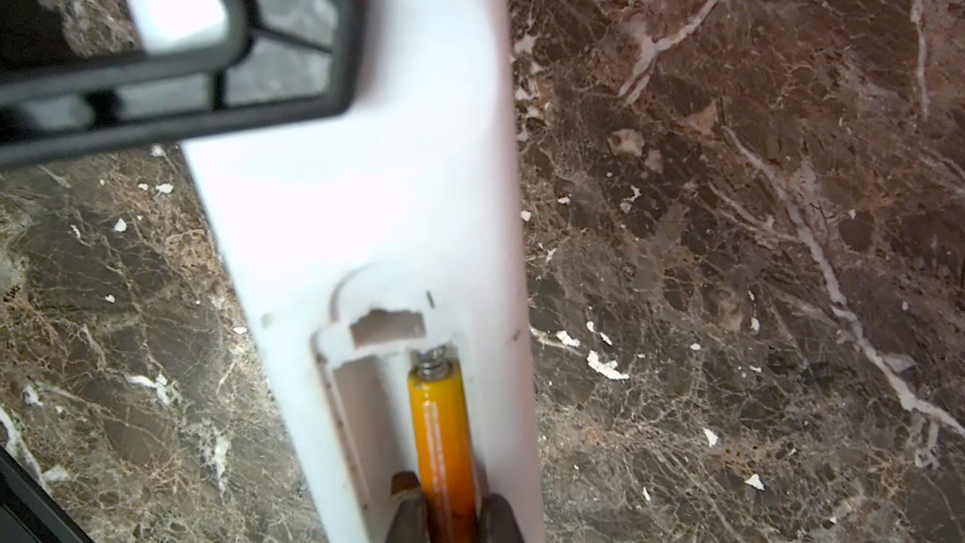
### Does moving the marble a short way to the left in the image take it farther from the orange battery at (x=433, y=383)?
no

### If the marble were moved to exactly where the orange battery at (x=433, y=383) is, would it look bigger in the photo?
yes

### Would 'it's to the left of the marble' be a correct hint for locating the orange battery at (x=433, y=383) in this photo?
yes

### Towing the marble and the orange battery at (x=433, y=383) away from the lens together, is the orange battery at (x=433, y=383) the trailing one?
yes

